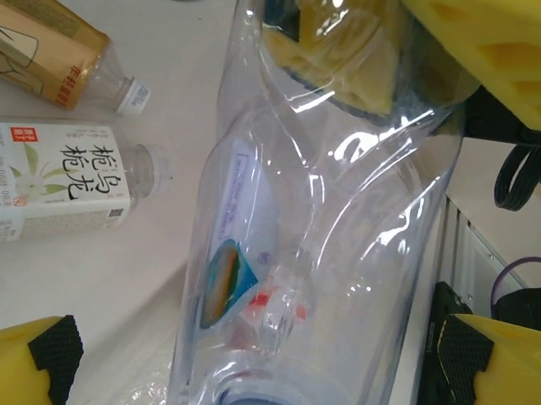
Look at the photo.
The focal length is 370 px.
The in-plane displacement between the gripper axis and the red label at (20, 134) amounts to 5 in to the left and 1 in up.
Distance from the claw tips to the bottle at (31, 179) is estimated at 7 in.
